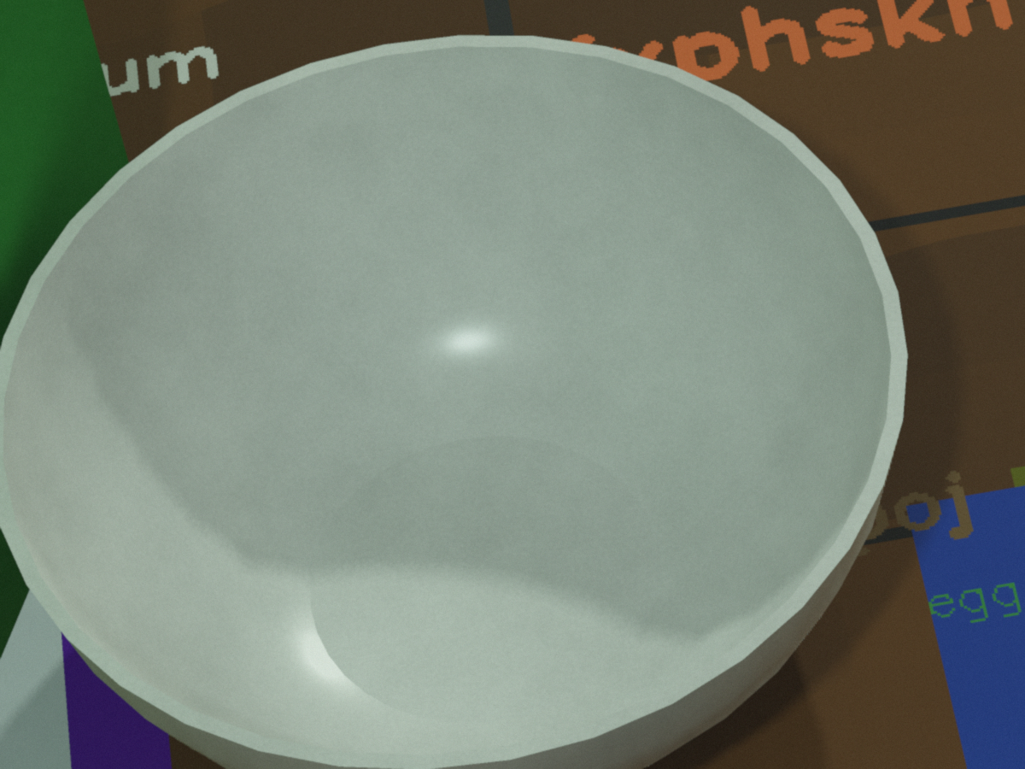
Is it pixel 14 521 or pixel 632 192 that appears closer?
pixel 14 521

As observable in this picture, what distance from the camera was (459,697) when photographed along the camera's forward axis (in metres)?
0.82

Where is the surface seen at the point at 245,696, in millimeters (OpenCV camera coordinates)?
(-51, 60, 813)

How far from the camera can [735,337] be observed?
0.84m

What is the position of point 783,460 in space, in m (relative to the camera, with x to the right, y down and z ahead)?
(0.053, 0.015, 0.824)

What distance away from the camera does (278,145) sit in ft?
2.77

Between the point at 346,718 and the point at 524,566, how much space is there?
4.9 cm

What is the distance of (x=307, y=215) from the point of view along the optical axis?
853 mm

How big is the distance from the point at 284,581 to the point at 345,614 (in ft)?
0.05

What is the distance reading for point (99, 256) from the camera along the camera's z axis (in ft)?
2.71

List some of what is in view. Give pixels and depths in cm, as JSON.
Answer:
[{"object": "bowl", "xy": [452, 412], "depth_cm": 86.0}]

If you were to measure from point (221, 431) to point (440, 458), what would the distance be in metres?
0.04

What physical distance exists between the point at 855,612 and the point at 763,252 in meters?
0.07

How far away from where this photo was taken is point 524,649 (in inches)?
32.46

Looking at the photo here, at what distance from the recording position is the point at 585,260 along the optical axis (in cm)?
85.5

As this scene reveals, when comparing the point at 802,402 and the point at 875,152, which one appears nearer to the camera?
the point at 802,402

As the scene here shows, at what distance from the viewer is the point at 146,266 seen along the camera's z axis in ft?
2.74
